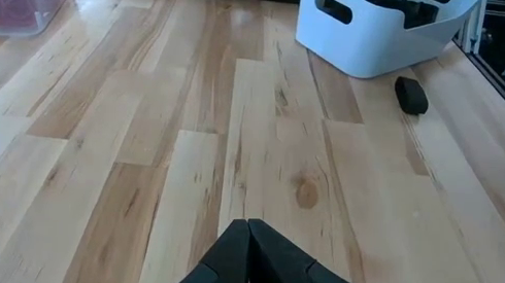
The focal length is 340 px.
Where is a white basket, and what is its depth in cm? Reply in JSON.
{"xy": [369, 46], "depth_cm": 35.6}
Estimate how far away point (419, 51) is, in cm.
40.2
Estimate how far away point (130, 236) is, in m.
0.221
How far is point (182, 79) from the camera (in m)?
0.354
